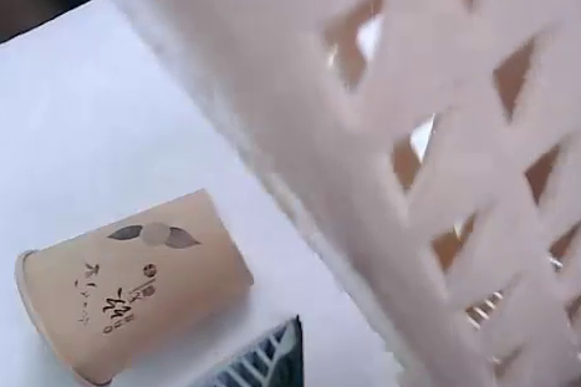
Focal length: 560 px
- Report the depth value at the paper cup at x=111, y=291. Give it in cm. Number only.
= 23.9
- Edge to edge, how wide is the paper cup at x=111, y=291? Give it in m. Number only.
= 0.058
